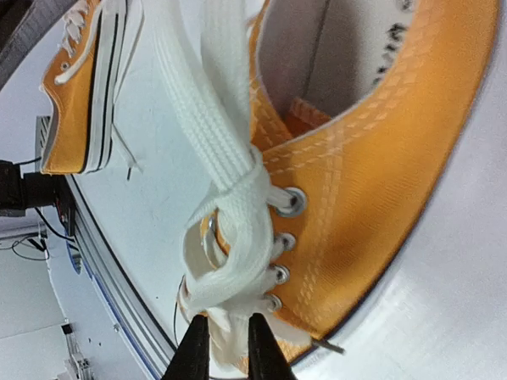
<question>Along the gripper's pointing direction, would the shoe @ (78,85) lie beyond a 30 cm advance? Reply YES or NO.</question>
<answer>NO</answer>
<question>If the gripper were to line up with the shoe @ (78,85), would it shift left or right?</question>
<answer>left</answer>
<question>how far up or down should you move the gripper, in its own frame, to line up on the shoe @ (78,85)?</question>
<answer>5.5 cm up</answer>
